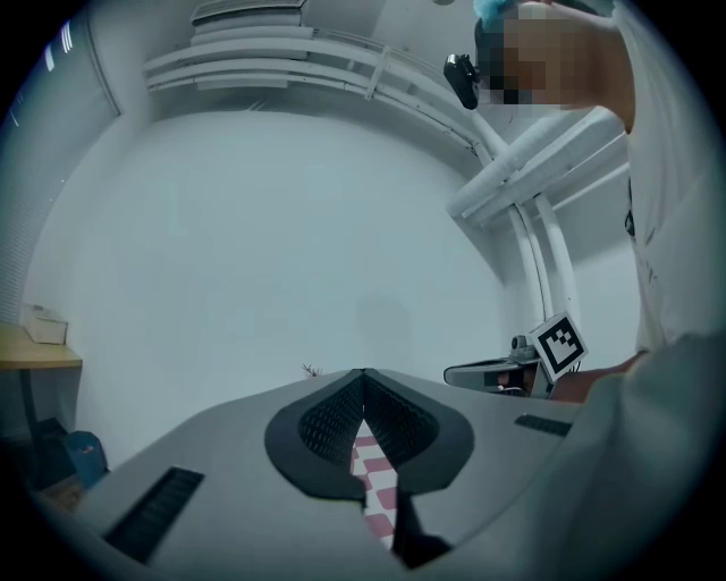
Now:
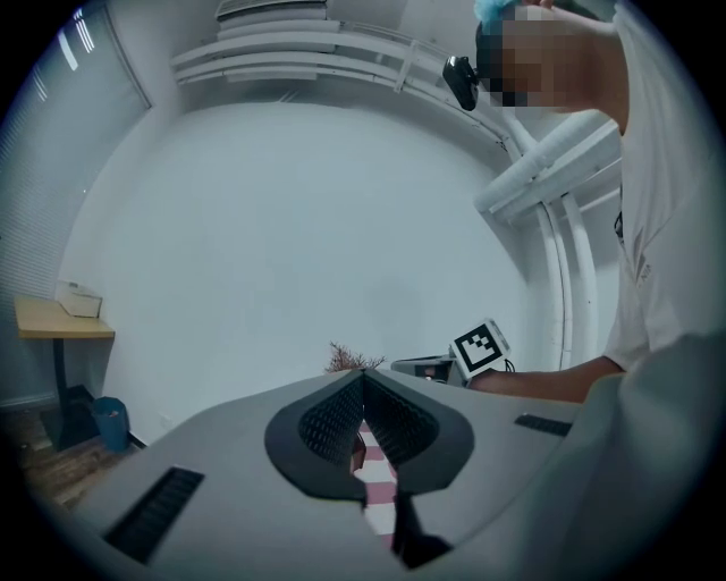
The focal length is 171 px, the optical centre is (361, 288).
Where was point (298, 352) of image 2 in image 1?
[269, 379]
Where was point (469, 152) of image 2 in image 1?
[439, 159]
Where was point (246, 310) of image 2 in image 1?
[209, 335]
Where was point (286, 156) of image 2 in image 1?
[251, 165]
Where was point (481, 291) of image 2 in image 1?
[459, 297]
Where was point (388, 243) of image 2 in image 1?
[360, 254]
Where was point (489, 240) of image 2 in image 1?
[463, 244]
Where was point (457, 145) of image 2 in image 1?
[428, 153]
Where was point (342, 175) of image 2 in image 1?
[309, 184]
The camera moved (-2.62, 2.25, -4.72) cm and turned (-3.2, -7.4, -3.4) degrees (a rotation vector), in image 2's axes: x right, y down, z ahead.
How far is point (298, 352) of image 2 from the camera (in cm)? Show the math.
Same point in image 1: (269, 379)
Lens distortion: too large to triangulate
Estimated depth ≈ 61.6 cm
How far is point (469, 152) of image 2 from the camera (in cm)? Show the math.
Same point in image 1: (439, 159)
Lens distortion: too large to triangulate
Estimated depth ≈ 113.3 cm
